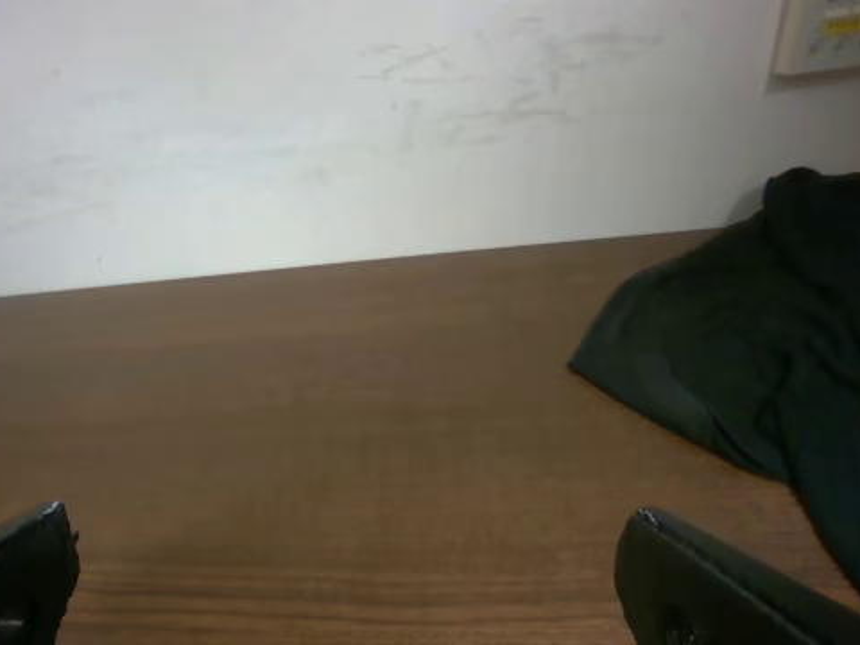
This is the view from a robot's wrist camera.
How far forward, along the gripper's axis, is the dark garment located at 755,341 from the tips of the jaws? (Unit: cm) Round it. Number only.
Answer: 29
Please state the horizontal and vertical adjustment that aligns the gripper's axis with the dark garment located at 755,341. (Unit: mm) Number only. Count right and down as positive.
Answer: [281, 108]
